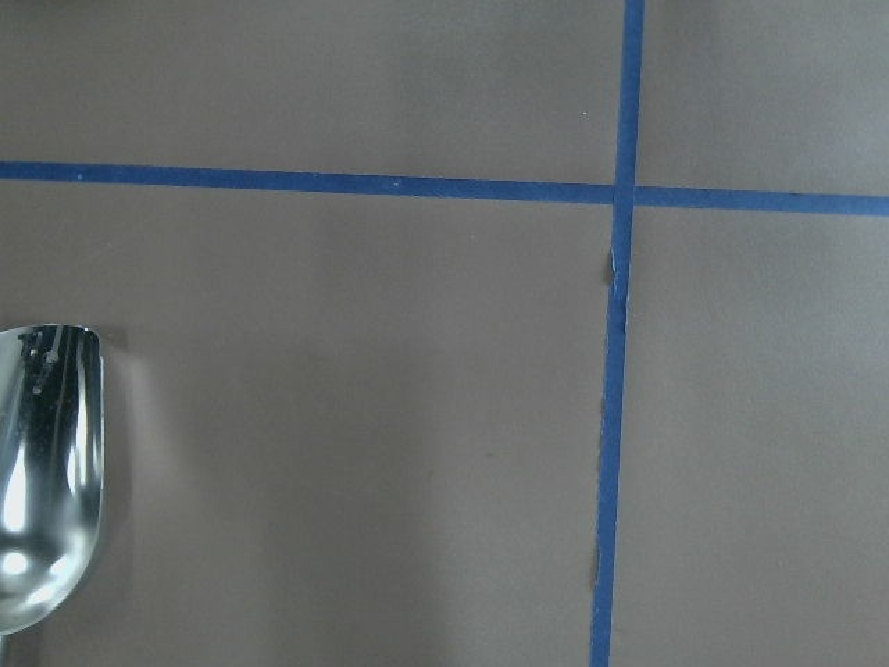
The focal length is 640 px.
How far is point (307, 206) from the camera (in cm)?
34.0
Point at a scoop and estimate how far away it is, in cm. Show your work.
Position in the image: (50, 361)
Edge pixels: (52, 325), (52, 610)
Size in pixels = 610 - 325 = 285 px
Real size ≈ 14.5 cm
Distance from the camera = focal length * real size / size in pixels = 640 * 14.5 / 285 = 32.6 cm
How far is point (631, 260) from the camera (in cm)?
33.5
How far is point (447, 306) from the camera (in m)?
0.338
